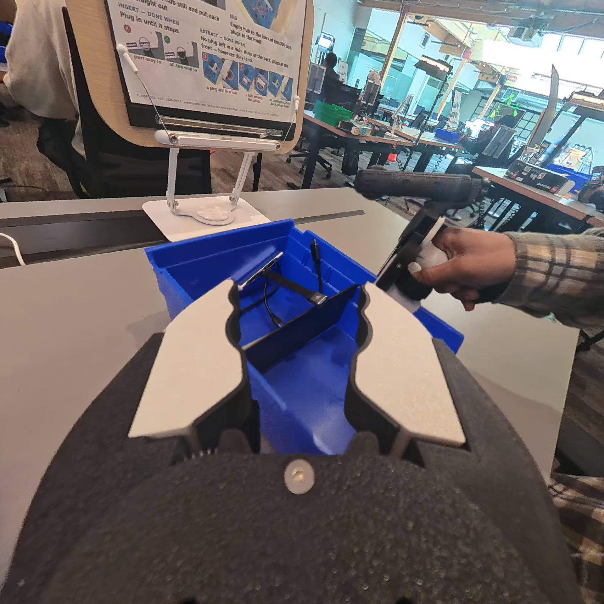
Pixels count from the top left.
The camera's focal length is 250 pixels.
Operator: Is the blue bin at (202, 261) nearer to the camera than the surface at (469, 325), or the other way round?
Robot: Measured from the camera, the closer of the surface at (469, 325) and the blue bin at (202, 261) is the blue bin at (202, 261).
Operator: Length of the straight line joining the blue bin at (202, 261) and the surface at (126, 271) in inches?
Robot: The vector from the blue bin at (202, 261) to the surface at (126, 271) has a length of 5.5 inches.
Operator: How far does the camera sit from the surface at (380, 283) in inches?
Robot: The estimated depth of the surface at (380, 283) from the camera is 11.5 inches.
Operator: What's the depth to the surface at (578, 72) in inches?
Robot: The surface at (578, 72) is at a depth of 165.8 inches.
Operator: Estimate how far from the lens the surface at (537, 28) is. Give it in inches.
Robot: From the viewpoint of this photo, the surface at (537, 28) is 176.7 inches away.
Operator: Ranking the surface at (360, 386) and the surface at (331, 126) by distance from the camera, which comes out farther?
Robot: Comparing the surface at (331, 126) and the surface at (360, 386), the more distant object is the surface at (331, 126).
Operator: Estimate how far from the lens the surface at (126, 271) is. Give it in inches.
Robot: The distance between the lens and the surface at (126, 271) is 14.3 inches.
